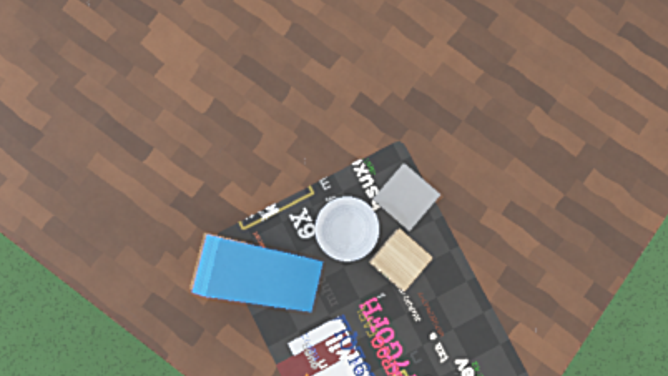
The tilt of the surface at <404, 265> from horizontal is 0°.
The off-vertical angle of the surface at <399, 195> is 90°.
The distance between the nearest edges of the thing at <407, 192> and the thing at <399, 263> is 1.1 cm.
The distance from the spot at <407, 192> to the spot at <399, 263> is 10.5 cm.
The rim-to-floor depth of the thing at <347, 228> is 2.4 cm.
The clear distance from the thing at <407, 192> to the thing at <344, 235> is 2.1 cm.
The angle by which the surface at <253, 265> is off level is 51°.
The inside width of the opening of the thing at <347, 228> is 7.5 cm.
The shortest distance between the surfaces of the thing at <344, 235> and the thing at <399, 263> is 0.9 cm.
